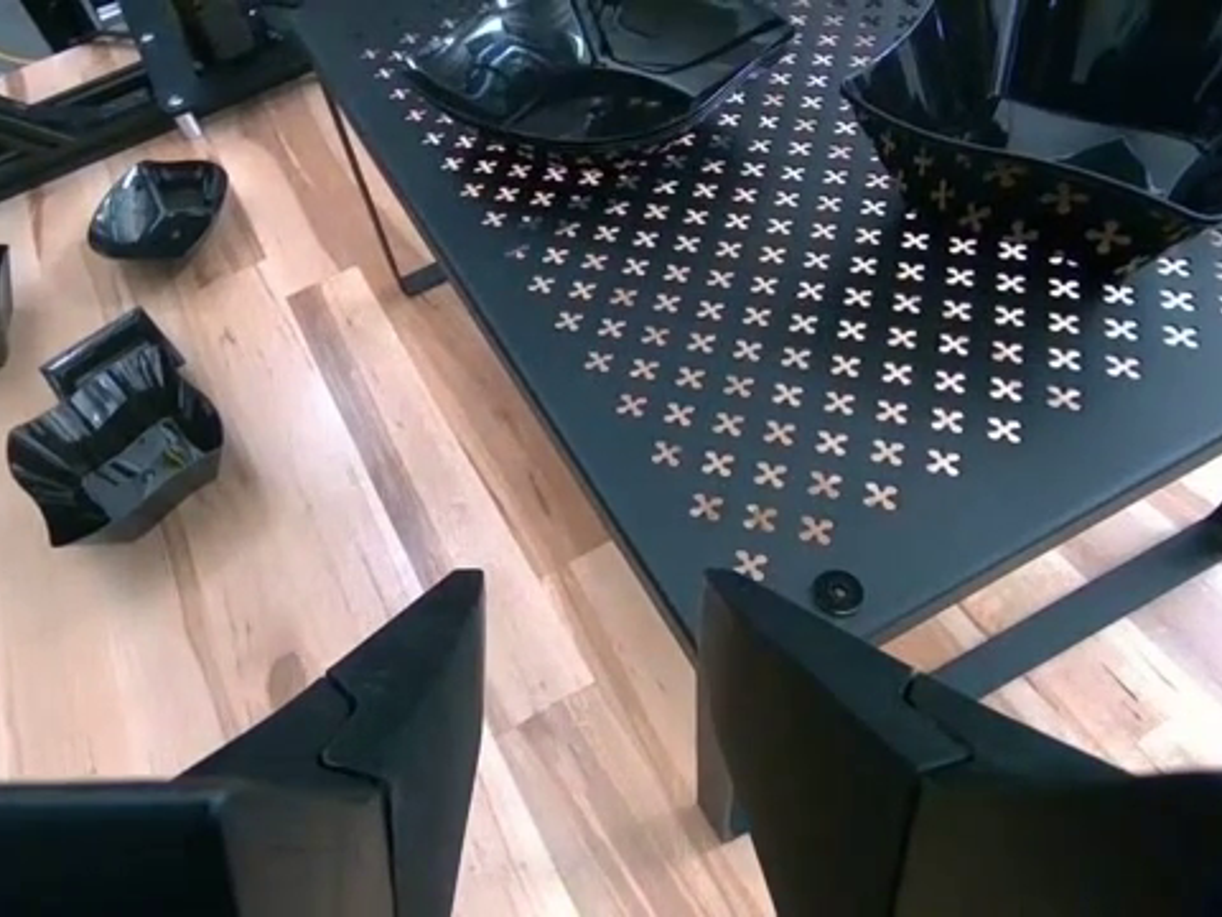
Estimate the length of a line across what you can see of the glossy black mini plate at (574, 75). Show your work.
Real size ~ 9.7 cm
Edge pixels: (411, 77), (742, 77)
Size in pixels = 742 - 411 = 331 px
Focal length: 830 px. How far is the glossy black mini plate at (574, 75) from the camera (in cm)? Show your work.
Distance = focal length * real size / size in pixels = 830 * 9.7 / 331 = 24.3 cm
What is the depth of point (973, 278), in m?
0.200
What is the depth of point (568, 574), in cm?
34.1
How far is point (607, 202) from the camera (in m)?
0.237
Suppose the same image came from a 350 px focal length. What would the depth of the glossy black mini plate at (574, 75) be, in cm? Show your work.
Distance = focal length * real size / size in pixels = 350 * 9.7 / 331 = 10.3 cm
